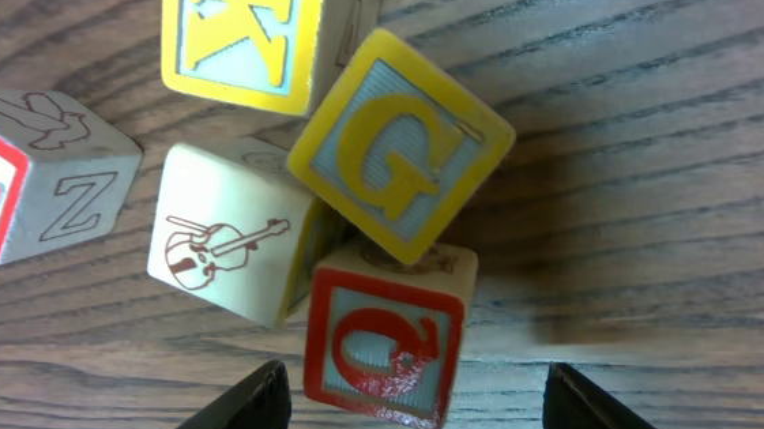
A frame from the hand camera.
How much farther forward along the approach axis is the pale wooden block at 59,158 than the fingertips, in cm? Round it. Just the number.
2
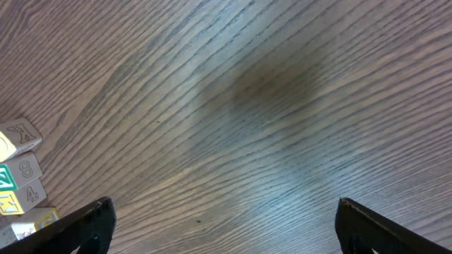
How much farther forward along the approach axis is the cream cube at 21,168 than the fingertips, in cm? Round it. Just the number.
13
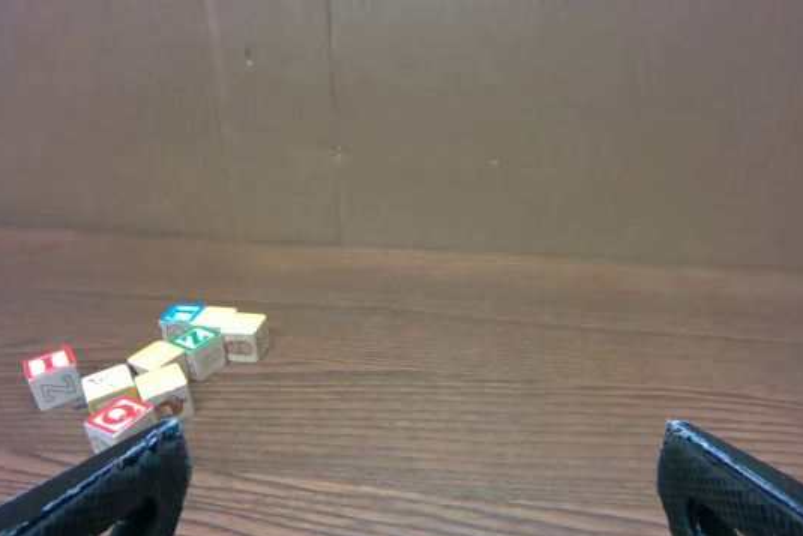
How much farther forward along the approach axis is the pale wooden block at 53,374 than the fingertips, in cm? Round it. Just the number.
22
